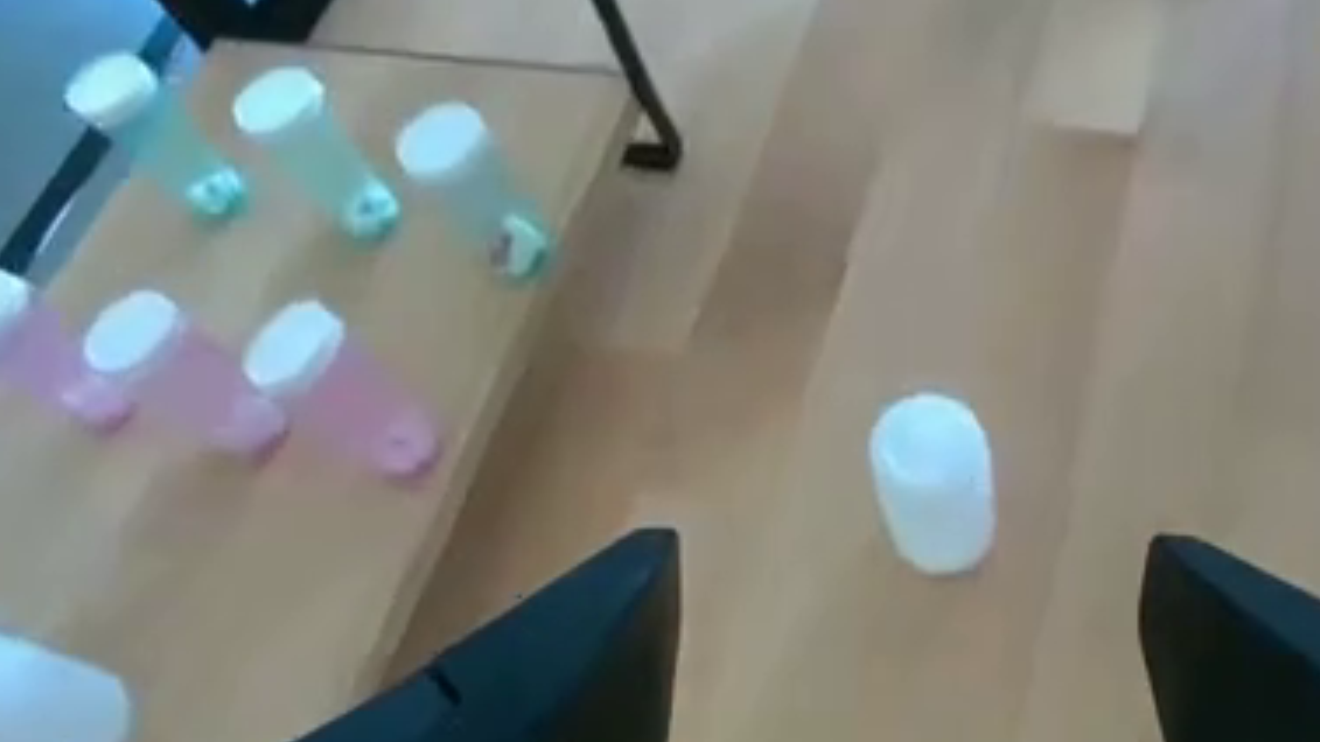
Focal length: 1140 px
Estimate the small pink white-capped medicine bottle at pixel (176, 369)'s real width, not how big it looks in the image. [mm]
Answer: roughly 27 mm
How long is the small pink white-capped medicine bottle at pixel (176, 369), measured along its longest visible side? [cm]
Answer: Around 6.3 cm, longest side.
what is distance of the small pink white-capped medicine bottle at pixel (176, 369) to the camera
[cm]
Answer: Roughly 31.8 cm from the viewpoint.
